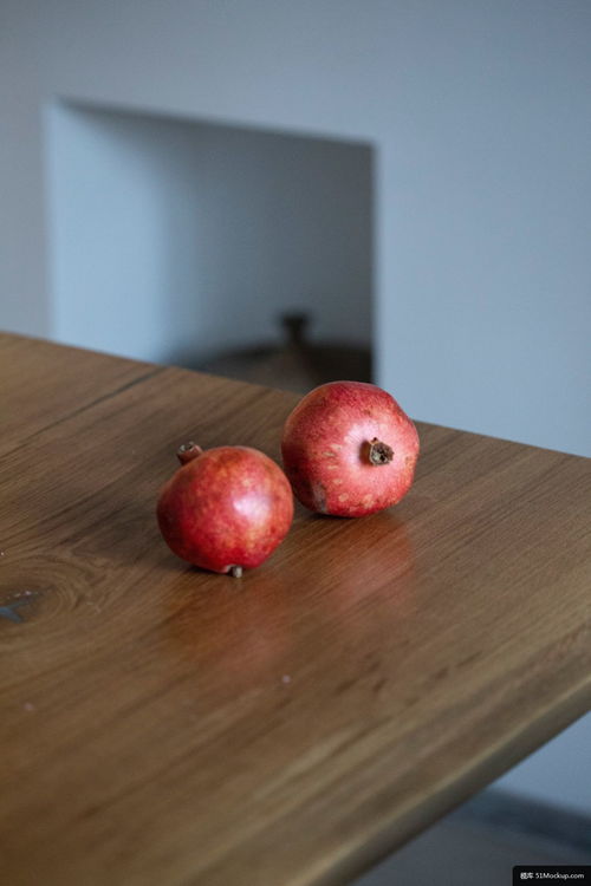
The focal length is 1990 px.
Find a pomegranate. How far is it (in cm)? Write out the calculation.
Location: (349, 449)
Endpoints: (300, 401), (400, 499)
Span in the image = √((400 − 300)² + (499 − 401)²) = 140 px
True span ≈ 9.0 cm
Depth = focal length × true span ÷ span in the image = 1990 × 9.0 ÷ 140 = 127.9 cm
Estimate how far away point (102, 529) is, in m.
1.29
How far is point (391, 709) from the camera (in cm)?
115.1
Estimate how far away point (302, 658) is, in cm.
118.2
